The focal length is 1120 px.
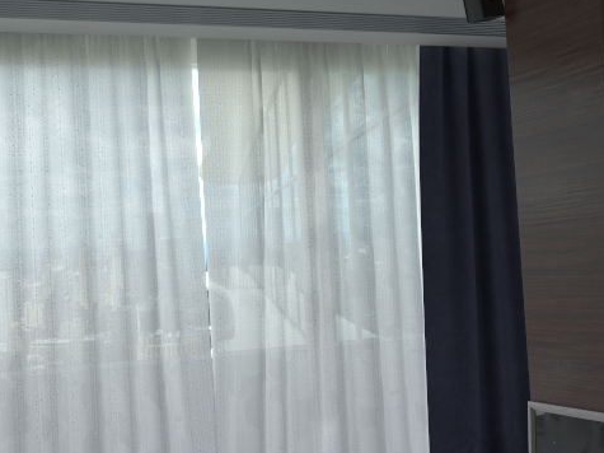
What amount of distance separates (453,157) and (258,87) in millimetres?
912

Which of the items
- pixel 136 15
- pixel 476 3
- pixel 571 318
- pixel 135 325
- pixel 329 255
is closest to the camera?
pixel 571 318

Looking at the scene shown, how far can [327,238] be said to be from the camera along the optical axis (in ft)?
14.9

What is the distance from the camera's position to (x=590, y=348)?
10.3ft

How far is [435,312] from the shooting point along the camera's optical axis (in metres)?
4.66

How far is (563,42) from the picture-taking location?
3202mm

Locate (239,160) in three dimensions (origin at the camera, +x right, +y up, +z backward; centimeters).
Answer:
(-24, 26, -444)

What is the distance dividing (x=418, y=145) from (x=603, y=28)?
1720mm

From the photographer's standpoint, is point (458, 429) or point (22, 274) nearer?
point (22, 274)

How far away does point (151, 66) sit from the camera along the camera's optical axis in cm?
430

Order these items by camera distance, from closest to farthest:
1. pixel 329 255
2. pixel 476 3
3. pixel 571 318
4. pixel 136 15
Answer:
pixel 571 318 < pixel 476 3 < pixel 136 15 < pixel 329 255

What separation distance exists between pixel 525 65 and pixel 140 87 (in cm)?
154

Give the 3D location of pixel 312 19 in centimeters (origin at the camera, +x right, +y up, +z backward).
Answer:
(4, 75, -407)

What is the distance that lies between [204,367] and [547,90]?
176 centimetres

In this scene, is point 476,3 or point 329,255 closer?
point 476,3

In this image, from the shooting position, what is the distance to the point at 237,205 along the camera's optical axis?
4.43 m

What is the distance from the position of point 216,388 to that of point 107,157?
0.96 metres

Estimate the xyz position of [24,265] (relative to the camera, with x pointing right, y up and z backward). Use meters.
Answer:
(-0.98, -0.14, -4.06)

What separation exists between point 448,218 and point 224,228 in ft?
3.25

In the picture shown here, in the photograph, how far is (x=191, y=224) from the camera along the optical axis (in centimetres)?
431

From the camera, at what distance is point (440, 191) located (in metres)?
4.70

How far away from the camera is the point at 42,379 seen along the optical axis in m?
4.11

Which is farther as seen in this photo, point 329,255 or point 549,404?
point 329,255
